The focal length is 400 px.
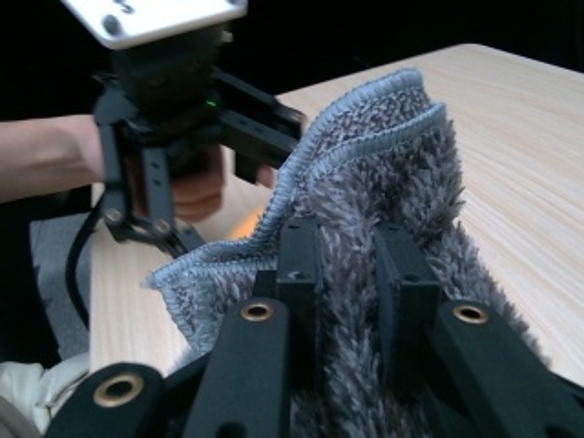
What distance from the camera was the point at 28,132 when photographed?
0.294m

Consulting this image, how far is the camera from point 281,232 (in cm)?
9.3

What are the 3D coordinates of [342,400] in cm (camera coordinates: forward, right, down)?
(7.6, 1.0, 3.5)

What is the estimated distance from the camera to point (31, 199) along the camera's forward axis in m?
0.369

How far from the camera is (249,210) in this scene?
0.360m

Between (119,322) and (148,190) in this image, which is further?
(119,322)

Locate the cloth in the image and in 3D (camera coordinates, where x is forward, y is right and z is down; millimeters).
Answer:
(371,156), at (95, 19, -15)

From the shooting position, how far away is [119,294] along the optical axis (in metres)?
0.300

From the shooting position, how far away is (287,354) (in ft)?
0.191

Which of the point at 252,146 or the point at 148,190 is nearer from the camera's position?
the point at 148,190

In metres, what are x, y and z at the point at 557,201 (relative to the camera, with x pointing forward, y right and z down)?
(0.311, 0.213, -0.014)

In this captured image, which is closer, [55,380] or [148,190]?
[148,190]

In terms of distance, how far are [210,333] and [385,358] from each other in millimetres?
43

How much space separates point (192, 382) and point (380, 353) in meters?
0.038

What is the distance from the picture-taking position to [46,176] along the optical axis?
1.012 feet

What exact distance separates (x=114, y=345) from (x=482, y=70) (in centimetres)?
55.4

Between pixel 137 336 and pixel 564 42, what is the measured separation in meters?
1.650

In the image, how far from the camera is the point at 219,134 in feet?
0.789
